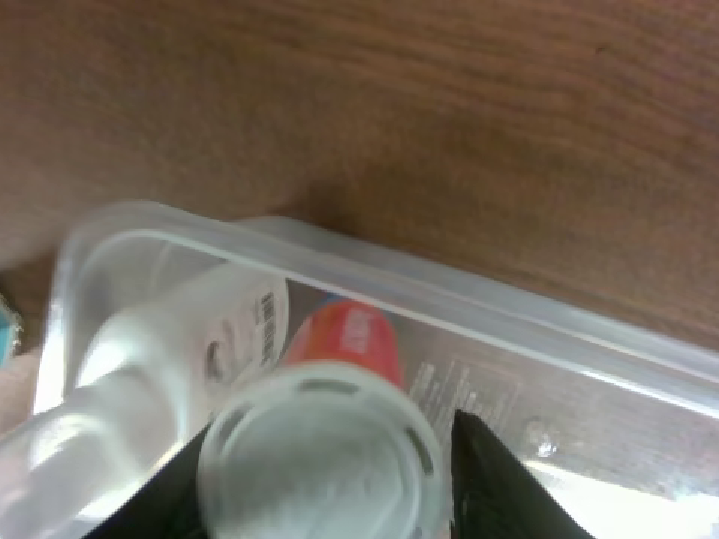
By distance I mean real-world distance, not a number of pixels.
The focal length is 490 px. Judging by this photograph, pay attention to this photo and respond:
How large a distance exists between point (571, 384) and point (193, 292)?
0.16 m

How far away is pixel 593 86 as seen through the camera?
183mm

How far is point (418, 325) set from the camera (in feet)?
0.68

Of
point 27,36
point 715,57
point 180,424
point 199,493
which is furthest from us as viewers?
point 27,36

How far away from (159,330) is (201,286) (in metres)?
0.03

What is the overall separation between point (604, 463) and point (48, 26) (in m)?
0.30

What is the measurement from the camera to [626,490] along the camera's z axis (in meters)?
0.21

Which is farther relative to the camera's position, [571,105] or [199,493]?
[571,105]

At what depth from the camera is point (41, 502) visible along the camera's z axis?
0.278 feet

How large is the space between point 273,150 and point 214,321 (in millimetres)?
92

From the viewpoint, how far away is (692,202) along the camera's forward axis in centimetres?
18.9

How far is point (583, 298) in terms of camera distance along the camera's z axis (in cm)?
20.0

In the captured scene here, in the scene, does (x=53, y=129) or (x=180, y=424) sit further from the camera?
(x=53, y=129)

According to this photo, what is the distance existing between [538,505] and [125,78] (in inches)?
8.42

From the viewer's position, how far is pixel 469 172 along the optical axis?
0.19m

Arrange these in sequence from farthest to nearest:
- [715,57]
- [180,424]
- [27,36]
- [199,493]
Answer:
[27,36] > [715,57] > [180,424] > [199,493]

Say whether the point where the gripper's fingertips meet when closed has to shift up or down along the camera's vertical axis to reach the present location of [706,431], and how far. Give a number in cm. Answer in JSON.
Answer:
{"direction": "down", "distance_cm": 3.1}

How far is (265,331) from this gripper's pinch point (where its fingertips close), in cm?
8.3

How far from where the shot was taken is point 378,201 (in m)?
0.20

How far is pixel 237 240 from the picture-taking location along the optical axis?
11.0 cm

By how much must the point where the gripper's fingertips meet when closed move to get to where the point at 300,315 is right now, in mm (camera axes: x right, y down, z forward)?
(-19, -15, 117)

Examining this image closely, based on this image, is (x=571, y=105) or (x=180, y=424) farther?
(x=571, y=105)

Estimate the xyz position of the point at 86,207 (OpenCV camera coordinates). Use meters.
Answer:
(-0.125, -0.029, 0.213)

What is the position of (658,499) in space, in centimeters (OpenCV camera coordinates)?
(12.5, 9.7, 21.4)

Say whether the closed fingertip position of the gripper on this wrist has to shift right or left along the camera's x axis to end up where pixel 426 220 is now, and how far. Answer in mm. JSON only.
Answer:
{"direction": "right", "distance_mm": 34}

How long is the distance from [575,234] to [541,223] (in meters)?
0.01

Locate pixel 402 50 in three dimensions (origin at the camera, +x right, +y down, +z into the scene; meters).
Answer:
(0.016, -0.084, 0.187)
